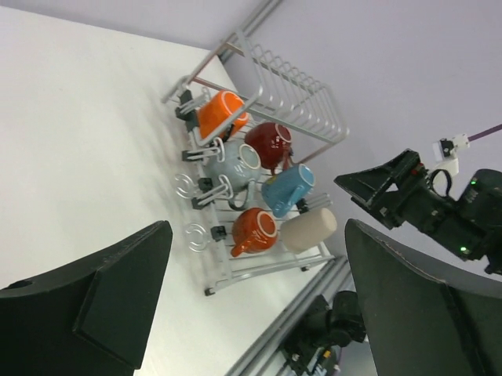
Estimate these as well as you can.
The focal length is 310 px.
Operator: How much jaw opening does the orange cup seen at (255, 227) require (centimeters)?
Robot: 8.3 centimeters
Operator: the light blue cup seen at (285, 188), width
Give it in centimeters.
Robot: 7.7 centimeters
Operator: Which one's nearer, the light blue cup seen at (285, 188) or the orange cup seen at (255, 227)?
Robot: the orange cup
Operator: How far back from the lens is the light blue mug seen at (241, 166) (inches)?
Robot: 21.3 inches
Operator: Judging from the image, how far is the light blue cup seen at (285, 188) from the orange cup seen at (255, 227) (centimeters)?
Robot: 14.9 centimeters
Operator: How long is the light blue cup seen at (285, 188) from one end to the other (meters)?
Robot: 0.117 meters
